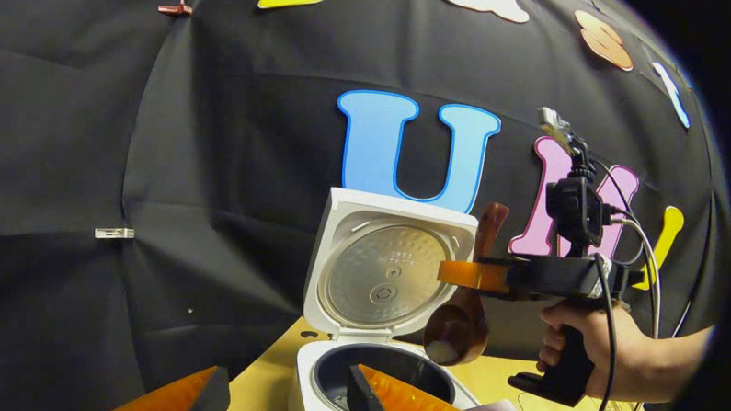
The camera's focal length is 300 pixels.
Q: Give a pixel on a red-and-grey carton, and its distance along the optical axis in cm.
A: This image doesn't seem to have a red-and-grey carton in it.
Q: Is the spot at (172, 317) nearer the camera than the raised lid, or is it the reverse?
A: the raised lid
